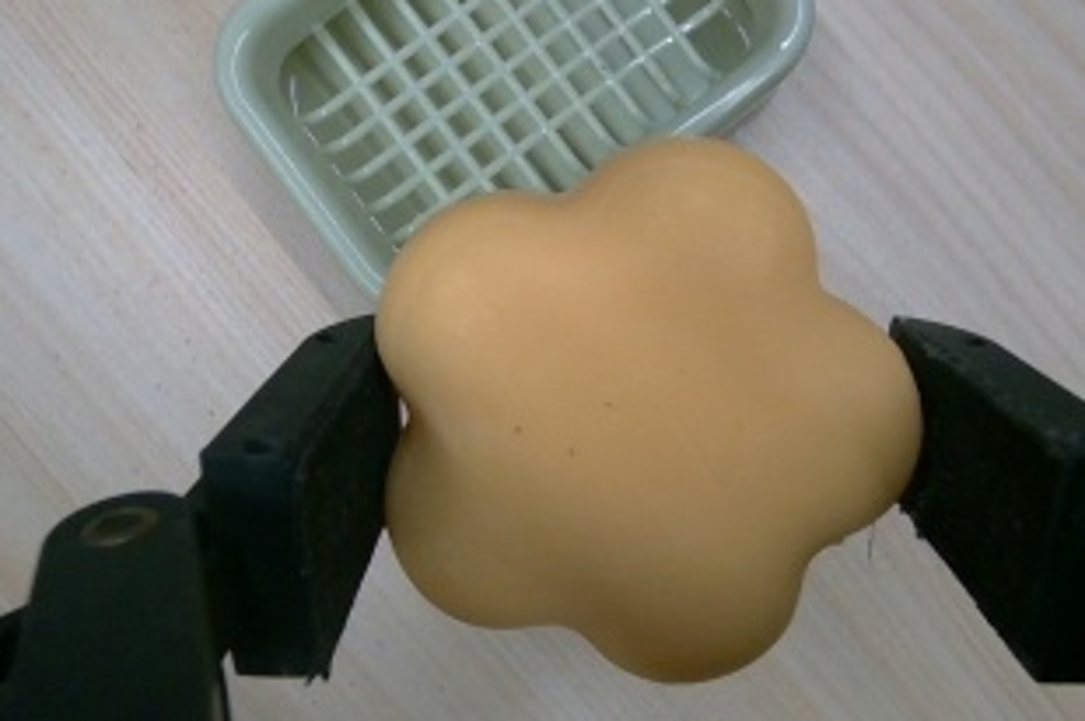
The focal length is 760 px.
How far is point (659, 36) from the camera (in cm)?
18.9
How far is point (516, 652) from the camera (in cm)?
19.5
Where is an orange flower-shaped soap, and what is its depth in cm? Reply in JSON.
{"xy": [663, 404], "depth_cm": 7.7}
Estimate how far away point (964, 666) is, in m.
0.200
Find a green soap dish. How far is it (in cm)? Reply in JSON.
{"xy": [495, 36], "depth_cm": 18.5}
